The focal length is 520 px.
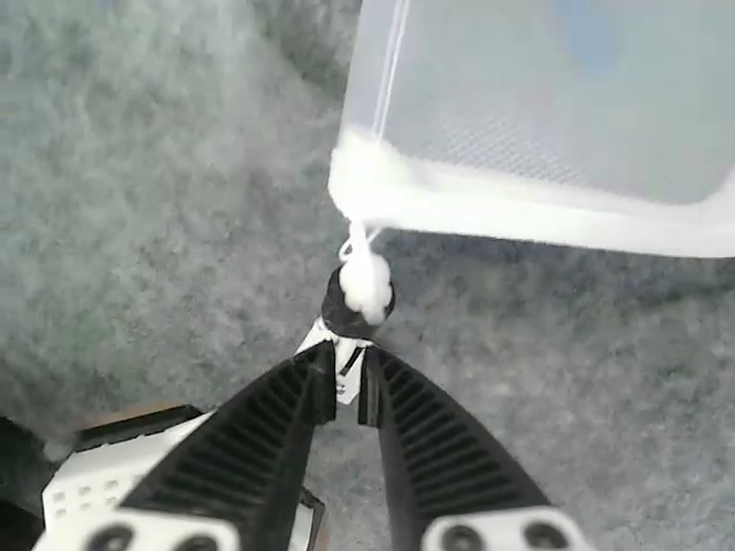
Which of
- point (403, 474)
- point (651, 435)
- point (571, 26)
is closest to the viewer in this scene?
point (403, 474)

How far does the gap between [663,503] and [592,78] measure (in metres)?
0.165

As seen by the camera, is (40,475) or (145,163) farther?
(40,475)

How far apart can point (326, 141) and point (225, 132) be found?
0.095 ft

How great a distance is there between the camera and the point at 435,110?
14.4 centimetres

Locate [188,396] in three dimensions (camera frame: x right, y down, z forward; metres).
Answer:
(-0.069, 0.044, 0.190)

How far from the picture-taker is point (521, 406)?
7.31 inches

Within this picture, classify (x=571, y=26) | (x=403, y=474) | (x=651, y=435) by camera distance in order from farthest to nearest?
(x=651, y=435), (x=571, y=26), (x=403, y=474)

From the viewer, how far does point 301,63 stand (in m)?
0.140

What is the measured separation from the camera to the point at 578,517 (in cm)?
20.8

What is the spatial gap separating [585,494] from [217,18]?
20.6 centimetres

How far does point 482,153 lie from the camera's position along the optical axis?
14.8 cm

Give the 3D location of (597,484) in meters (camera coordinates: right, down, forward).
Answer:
(0.084, 0.080, 0.200)

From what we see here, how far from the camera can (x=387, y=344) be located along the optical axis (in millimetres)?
176

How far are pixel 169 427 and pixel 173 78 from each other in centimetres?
12.6

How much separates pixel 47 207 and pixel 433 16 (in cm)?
12.8

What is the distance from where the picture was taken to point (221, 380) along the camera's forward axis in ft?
0.610

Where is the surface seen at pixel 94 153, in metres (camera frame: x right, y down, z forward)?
(-0.083, -0.036, 0.153)

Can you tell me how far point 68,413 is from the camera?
0.642ft

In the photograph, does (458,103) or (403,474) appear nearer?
(403,474)

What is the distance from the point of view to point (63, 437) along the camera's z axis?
20.1 centimetres

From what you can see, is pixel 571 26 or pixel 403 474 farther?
pixel 571 26

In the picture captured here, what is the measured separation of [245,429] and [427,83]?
100 millimetres
